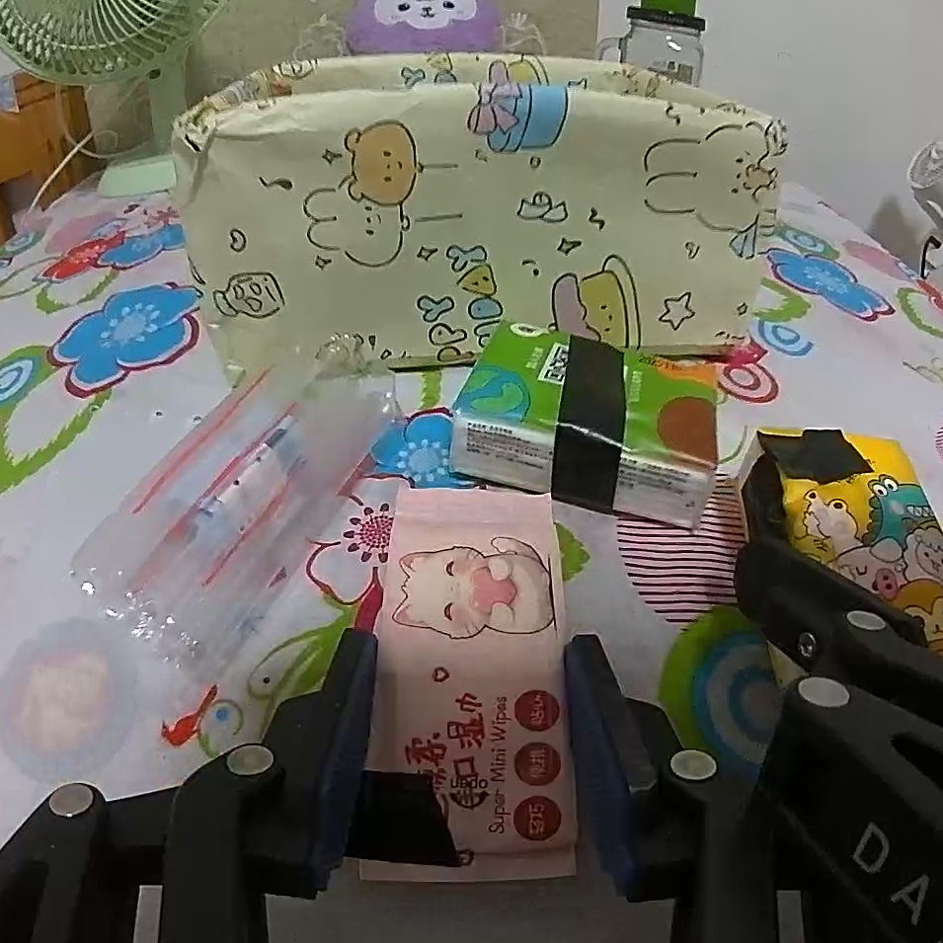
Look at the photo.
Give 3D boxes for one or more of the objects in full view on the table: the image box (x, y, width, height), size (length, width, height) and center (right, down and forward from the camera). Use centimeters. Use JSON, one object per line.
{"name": "clear plastic bag", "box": [72, 342, 327, 339], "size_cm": [10.0, 3.6, 2.6], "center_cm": [-5.7, 0.5, 15.2]}

